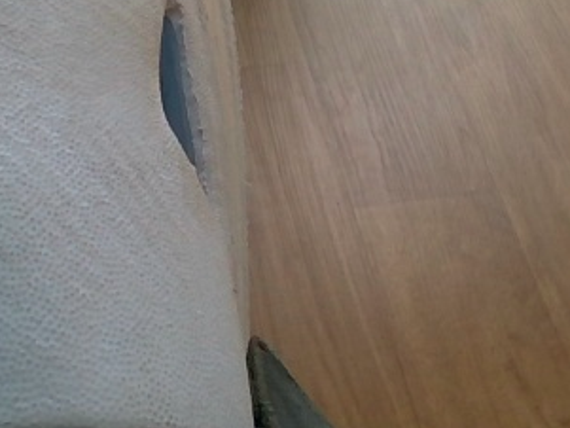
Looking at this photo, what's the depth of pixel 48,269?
roughly 0.06 meters

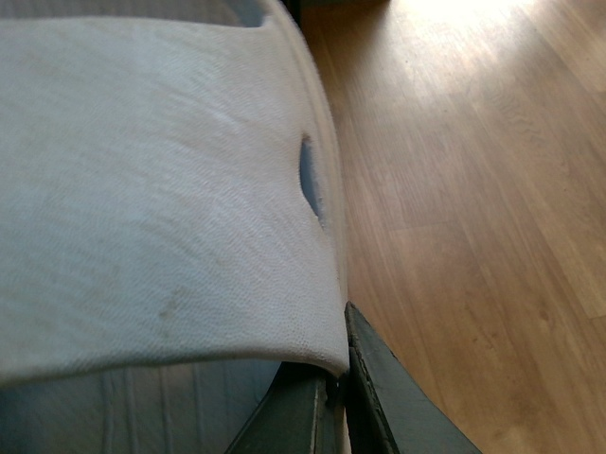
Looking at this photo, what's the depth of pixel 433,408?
roughly 0.06 meters

